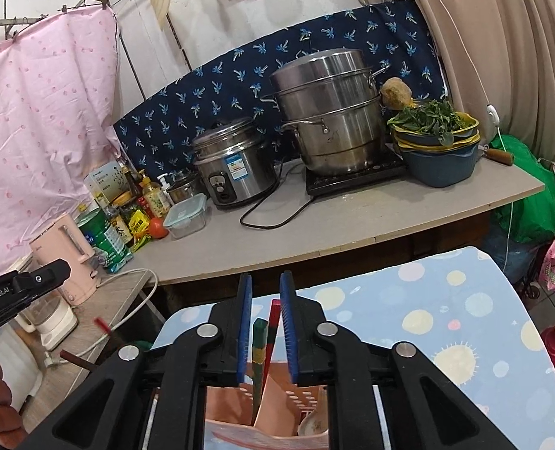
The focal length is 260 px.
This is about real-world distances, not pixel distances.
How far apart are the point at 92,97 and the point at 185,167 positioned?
1.914 feet

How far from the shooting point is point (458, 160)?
459 millimetres

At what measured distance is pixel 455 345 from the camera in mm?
251

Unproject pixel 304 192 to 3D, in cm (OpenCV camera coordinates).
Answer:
(8.2, -9.9, 76.9)

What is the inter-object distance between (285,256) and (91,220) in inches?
24.50

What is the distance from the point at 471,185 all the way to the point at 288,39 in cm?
77.6

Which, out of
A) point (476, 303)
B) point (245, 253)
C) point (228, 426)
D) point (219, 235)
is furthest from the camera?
point (219, 235)

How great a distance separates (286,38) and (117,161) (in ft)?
3.129

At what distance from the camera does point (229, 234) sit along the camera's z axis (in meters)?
0.698

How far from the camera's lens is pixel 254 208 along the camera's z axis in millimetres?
784

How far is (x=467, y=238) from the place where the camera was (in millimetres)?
578

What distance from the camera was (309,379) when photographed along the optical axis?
64 millimetres

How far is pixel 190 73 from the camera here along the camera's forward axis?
854 millimetres

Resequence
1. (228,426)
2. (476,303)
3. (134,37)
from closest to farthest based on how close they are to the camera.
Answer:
(228,426), (476,303), (134,37)

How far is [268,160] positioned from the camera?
0.831 meters

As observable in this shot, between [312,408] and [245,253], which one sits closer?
[312,408]

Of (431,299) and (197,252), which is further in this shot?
(197,252)

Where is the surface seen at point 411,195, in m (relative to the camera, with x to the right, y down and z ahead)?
(0.319, -0.068, 0.549)

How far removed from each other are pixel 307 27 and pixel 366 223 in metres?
0.748

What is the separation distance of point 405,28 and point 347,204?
28.37 inches

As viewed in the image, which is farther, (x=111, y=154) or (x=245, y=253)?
(x=111, y=154)

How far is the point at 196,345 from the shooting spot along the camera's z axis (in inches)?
2.67

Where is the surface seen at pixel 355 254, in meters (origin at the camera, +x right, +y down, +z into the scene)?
(0.179, 0.069, 0.569)
